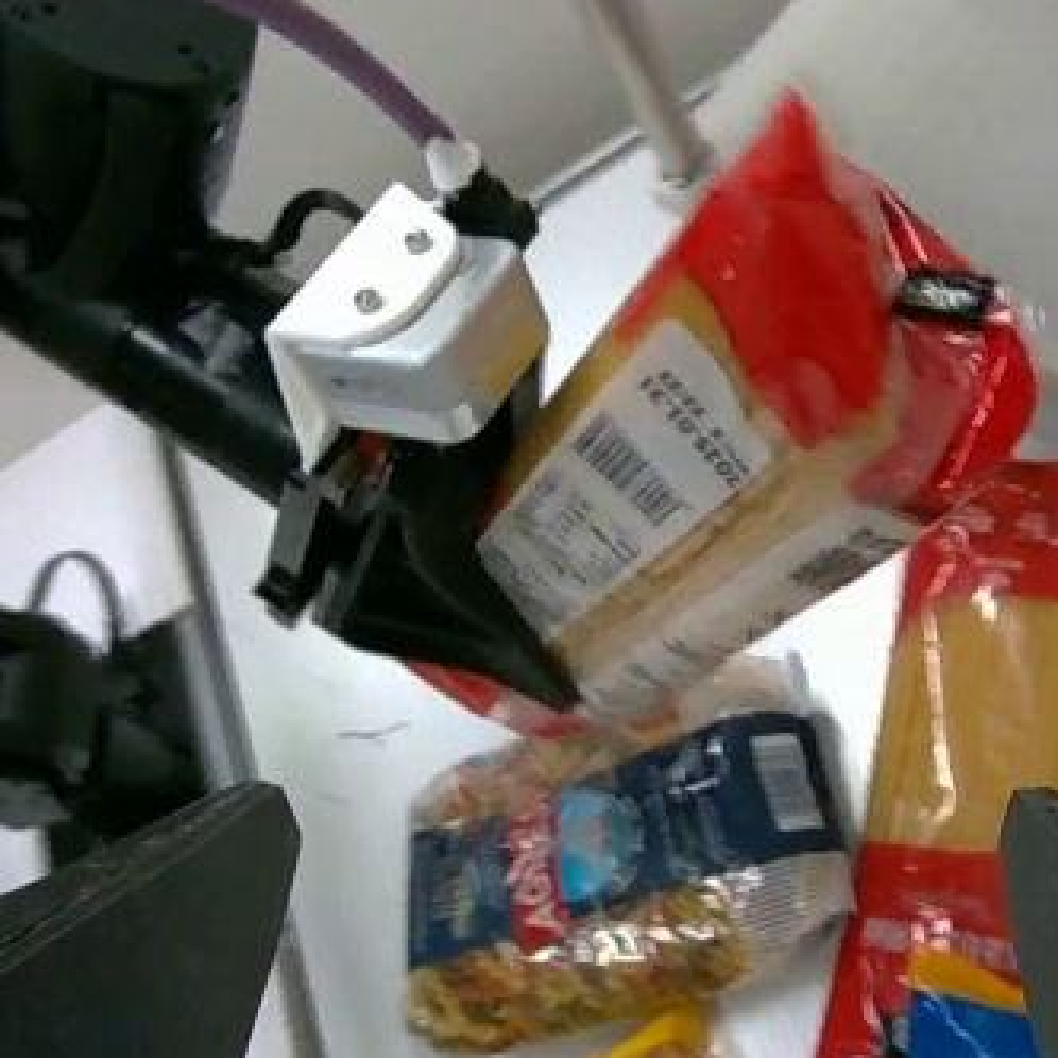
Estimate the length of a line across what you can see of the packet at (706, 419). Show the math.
Real span ~ 8.1 cm
Edges: (609, 326), (865, 570)
Span in the image = sqrt((865 - 609)**2 + (570 - 326)**2) = 354 px
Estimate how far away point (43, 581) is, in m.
0.77
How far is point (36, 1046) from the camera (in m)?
0.09
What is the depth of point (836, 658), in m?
0.57
